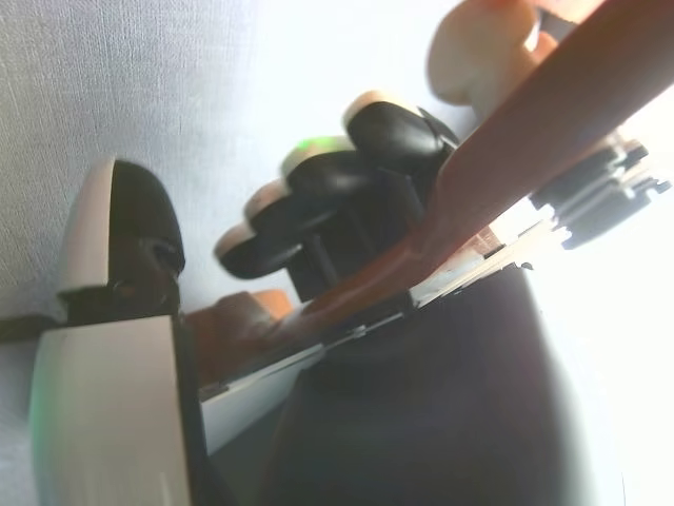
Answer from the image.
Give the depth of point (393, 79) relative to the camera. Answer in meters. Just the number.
0.181
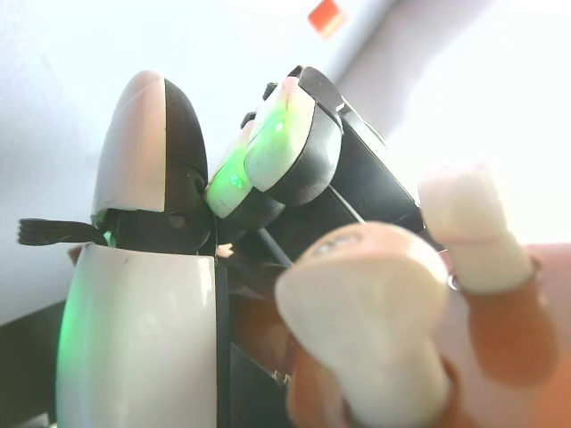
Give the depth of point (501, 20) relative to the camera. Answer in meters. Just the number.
0.250
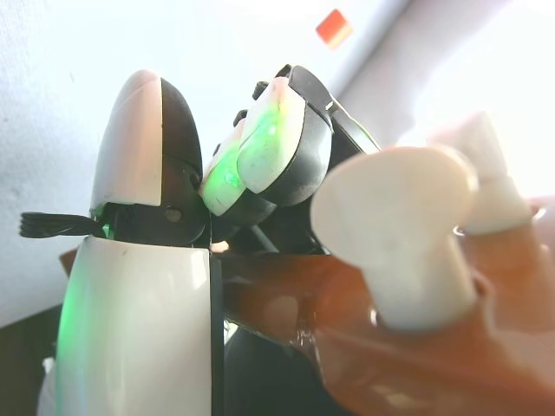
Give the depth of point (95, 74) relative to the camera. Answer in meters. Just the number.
0.198
